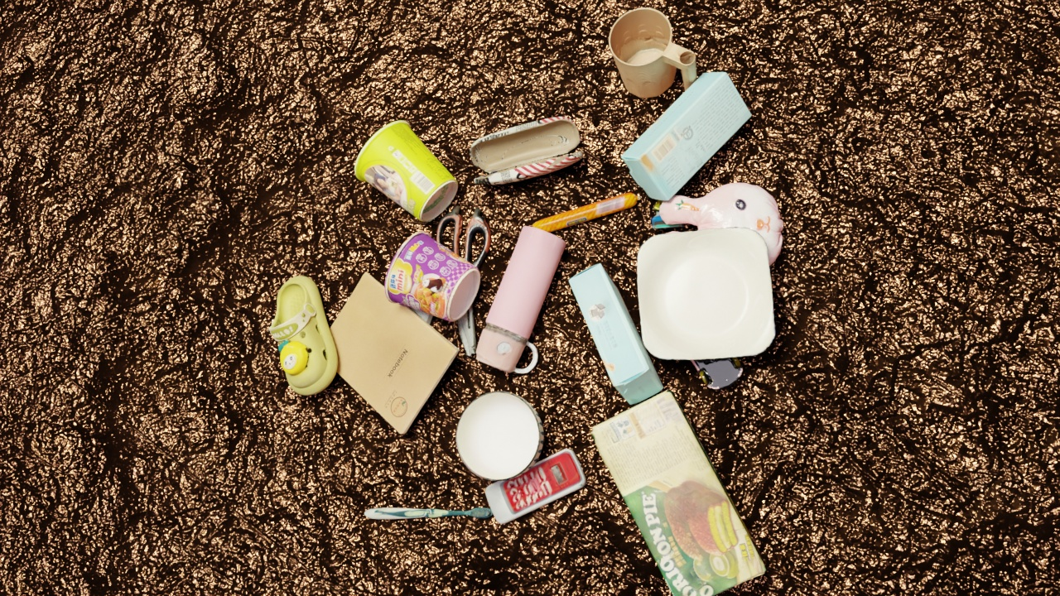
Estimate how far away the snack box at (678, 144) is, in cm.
100.9
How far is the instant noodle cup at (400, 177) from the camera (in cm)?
111.9
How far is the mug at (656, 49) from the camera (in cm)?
104.5
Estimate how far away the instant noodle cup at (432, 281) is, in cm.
105.7
